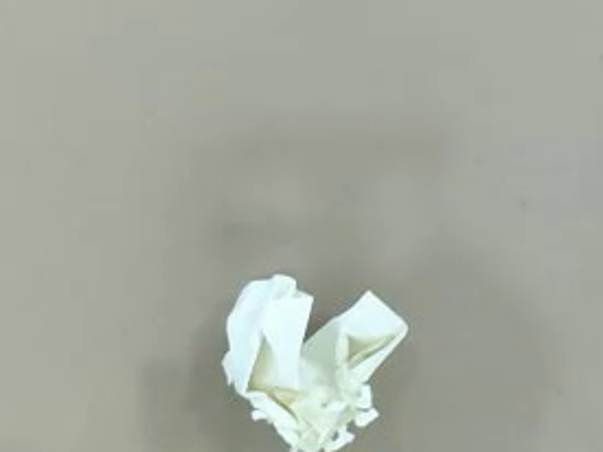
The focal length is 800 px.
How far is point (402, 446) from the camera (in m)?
0.321
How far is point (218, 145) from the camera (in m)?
0.302
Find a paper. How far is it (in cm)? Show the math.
Location: (303, 387)
Endpoints: (229, 337), (370, 387)
Apparent size = √((370 - 229)² + (387 - 337)²) = 150 px
Actual size ≈ 5.9 cm
Depth = focal length · actual size / apparent size = 800 · 5.9 / 150 = 31.5 cm
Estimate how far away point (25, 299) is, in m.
0.306
